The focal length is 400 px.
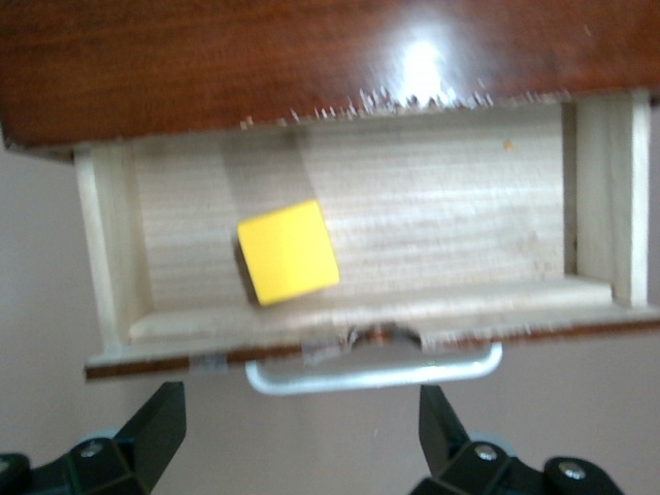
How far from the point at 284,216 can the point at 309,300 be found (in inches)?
2.81

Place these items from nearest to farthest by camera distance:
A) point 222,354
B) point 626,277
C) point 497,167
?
1. point 222,354
2. point 626,277
3. point 497,167

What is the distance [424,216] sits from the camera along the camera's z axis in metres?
0.279

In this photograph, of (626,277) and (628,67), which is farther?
(626,277)

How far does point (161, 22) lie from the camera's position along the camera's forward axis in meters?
0.180

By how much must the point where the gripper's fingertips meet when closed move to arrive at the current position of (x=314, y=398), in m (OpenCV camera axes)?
(-0.008, 0.094, 0.246)

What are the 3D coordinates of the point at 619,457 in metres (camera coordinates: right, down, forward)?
(0.307, 0.223, 0.424)

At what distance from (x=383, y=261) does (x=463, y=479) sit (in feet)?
0.632

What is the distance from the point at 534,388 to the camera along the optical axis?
416mm

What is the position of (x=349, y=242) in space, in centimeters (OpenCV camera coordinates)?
(1.1, -0.4, 27.9)

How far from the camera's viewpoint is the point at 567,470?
0.310 feet

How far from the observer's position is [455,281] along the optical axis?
0.284 meters

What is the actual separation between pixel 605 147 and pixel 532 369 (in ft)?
0.831

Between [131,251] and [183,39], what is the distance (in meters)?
0.137

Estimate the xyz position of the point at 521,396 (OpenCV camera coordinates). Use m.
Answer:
(0.198, 0.155, 0.416)

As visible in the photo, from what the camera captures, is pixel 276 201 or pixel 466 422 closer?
pixel 276 201

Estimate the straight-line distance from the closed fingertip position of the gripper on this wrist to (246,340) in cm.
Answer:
7.2

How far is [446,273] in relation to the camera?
0.284 m

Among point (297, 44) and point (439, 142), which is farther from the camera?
point (439, 142)

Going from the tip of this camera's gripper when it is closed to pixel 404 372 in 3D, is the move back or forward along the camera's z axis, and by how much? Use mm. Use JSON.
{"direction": "forward", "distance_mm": 96}

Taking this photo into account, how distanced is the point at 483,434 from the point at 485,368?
0.660ft

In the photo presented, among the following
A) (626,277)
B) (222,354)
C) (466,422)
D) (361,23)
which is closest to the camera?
(361,23)

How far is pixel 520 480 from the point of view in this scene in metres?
0.100

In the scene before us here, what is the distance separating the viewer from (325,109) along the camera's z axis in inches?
7.23

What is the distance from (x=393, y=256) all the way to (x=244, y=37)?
16.5 centimetres

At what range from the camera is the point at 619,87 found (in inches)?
7.29

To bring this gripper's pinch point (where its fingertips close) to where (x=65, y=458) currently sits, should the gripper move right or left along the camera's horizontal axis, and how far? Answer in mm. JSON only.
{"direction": "left", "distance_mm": 59}
